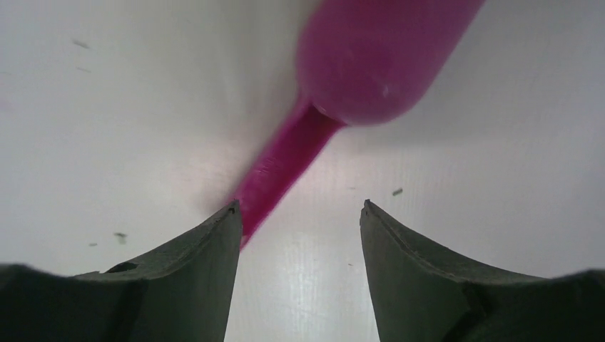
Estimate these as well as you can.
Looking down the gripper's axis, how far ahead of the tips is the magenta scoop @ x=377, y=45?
~1.3 inches.
